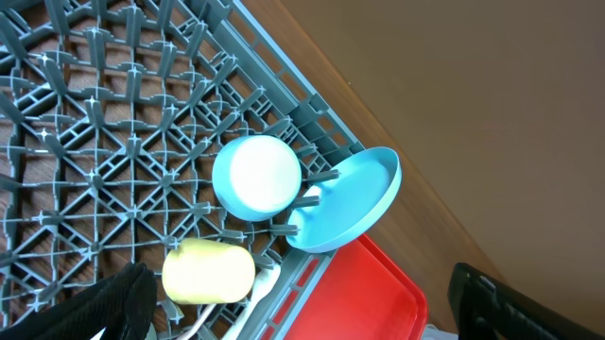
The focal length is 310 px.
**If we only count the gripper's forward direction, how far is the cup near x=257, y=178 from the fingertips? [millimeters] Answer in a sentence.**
Moving straight along its axis, the tool tip reaches the level of the cup near x=257, y=178 after 262 millimeters.

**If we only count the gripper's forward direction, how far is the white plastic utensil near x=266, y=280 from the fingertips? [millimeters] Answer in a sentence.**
Moving straight along its axis, the tool tip reaches the level of the white plastic utensil near x=266, y=280 after 240 millimeters.

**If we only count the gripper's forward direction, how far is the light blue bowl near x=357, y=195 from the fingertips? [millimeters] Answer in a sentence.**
Moving straight along its axis, the tool tip reaches the level of the light blue bowl near x=357, y=195 after 278 millimeters.

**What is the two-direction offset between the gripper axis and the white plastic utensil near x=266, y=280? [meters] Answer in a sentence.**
To line the gripper up with the white plastic utensil near x=266, y=280 in its own frame, it should move 0.051 meters to the left and 0.247 meters down.

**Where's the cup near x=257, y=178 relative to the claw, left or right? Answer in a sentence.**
The cup near x=257, y=178 is positioned to the gripper's left.

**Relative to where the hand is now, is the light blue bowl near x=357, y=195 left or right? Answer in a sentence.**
To grasp the light blue bowl near x=357, y=195, the jaws have to slide right.

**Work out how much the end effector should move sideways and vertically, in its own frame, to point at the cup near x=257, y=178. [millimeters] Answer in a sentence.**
The alignment correction needed for the cup near x=257, y=178 in the tool frame is 55 millimeters to the left and 101 millimeters down.

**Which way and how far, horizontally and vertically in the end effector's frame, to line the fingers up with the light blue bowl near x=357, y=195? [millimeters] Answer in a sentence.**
To line the gripper up with the light blue bowl near x=357, y=195 in its own frame, it should move 72 millimeters to the right and 134 millimeters down.

